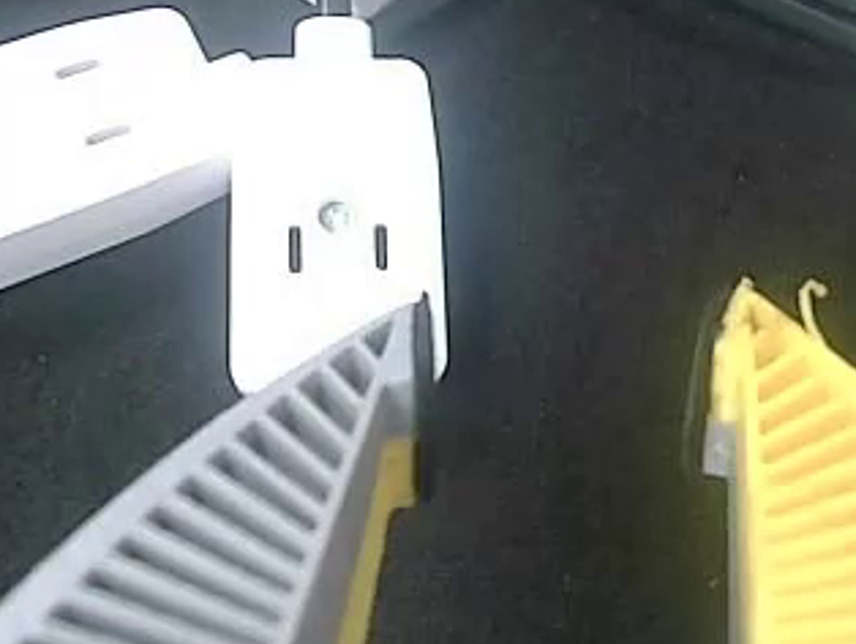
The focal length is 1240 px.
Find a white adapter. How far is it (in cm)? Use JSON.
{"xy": [23, 154], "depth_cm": 17.4}
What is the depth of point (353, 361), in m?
0.121
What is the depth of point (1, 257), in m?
0.172
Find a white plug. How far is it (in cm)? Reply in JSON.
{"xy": [339, 208], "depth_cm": 17.4}
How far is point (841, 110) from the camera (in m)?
0.217
